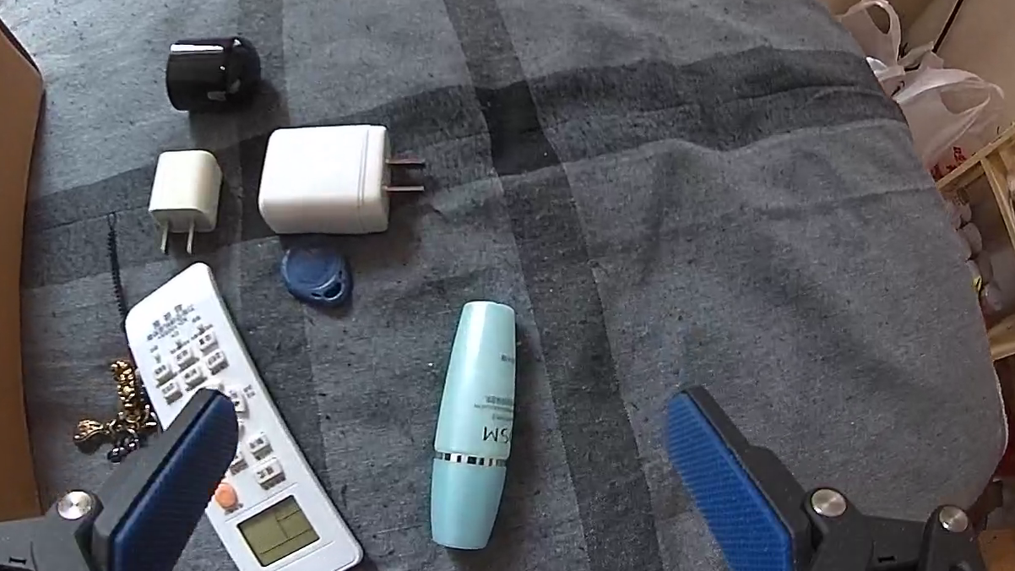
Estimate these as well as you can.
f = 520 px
Which half of the photo, right or left, would you crop off to get rid of the white charger plug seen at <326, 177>? Answer: left
If a tool must reach the white remote from the side facing the pale teal lotion bottle seen at <471, 421>, is that left or right, from the camera's view? Answer: right
Which direction, left or right from the camera's perspective, does the pale teal lotion bottle seen at <471, 421> travel if someone pushes it directly toward the white remote? Answer: left
Starting from the centre of the picture, which direction leads toward the white charger plug, left or right? Answer: left
Using top-left origin pixel coordinates, which of the white charger plug or the white remote has the maximum vertical coordinate? Answer: the white remote
Trimming the picture strip by strip from its bottom, does the pale teal lotion bottle seen at <471, 421> survive longer than the white charger plug? Answer: no
